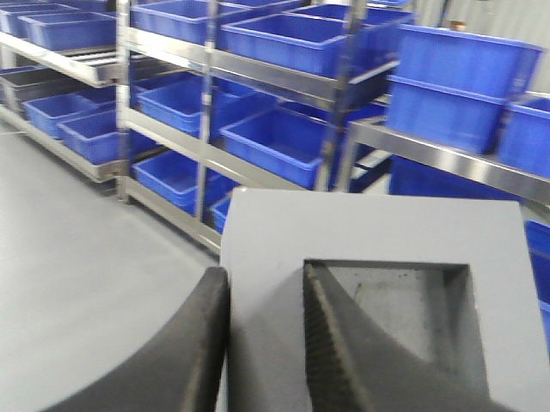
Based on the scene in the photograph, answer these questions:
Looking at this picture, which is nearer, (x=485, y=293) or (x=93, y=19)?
(x=485, y=293)

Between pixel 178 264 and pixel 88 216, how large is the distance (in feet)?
2.153

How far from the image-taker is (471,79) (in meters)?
1.236

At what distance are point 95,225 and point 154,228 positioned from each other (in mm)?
300

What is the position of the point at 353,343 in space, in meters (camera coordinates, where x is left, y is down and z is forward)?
(-0.016, 0.029, 0.078)

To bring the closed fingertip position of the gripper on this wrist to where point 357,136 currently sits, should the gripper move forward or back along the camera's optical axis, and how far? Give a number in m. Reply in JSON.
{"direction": "forward", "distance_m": 1.244}

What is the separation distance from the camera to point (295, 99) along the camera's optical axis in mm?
1499

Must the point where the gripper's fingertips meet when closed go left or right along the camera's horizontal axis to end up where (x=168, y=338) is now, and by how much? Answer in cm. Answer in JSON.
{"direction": "left", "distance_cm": 1.9}

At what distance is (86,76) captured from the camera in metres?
2.263

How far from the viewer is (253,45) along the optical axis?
1.580 meters

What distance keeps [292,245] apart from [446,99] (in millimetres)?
1312

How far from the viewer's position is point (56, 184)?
102.98 inches

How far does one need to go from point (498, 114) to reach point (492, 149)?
113mm

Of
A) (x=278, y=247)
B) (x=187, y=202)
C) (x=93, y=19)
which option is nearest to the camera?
(x=278, y=247)

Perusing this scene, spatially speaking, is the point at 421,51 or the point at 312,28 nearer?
the point at 421,51

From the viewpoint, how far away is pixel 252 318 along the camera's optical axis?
0.116 metres

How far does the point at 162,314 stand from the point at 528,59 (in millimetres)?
1531

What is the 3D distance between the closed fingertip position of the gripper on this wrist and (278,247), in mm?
13

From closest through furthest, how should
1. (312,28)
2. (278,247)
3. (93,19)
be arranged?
(278,247) < (312,28) < (93,19)

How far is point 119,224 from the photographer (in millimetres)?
2294

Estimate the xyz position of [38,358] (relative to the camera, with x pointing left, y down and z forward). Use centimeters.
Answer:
(76.5, 57.4, 144.2)

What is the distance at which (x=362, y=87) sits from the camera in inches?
57.90

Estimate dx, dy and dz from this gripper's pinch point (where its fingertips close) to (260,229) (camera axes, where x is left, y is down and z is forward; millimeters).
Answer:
(2, -18, 4)

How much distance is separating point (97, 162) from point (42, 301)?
95.2 centimetres

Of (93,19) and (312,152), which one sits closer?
(312,152)

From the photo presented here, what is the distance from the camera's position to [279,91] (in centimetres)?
153.8

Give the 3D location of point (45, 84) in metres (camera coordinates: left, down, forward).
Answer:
(1.529, -0.720, 2.969)
